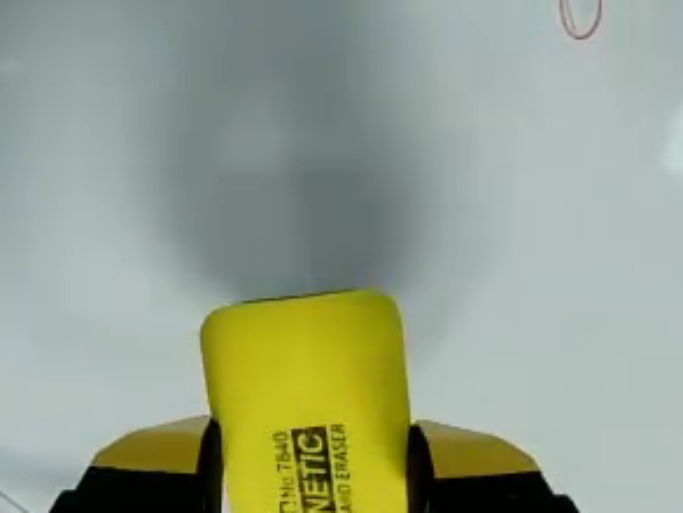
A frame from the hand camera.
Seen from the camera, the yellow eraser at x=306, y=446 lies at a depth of 10.3 cm.
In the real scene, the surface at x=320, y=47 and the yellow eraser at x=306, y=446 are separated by 14.6 cm, point to point.
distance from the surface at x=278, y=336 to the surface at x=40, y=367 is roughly 13.2 cm
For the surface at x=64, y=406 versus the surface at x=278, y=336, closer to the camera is the surface at x=278, y=336.
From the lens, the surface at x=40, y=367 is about 17.3 cm away.
